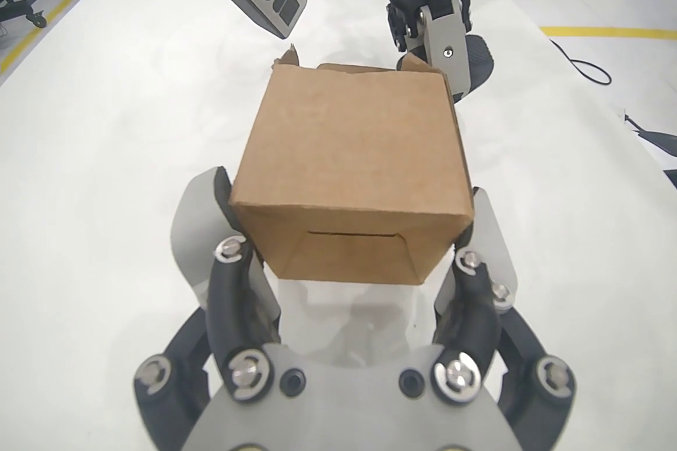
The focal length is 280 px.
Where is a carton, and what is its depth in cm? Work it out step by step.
Position in the image: (356, 130)
Endpoints: (238, 169), (469, 178)
Size in pixels = √((469 - 238)² + (178 - 169)²) = 231 px
Physical size ≈ 8.2 cm
Distance = focal length × physical size / size in pixels = 280 × 8.2 / 231 = 9.9 cm
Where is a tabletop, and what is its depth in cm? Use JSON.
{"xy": [104, 154], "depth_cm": 20.2}
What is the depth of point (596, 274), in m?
0.160
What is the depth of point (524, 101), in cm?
25.0
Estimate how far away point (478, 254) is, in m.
0.089
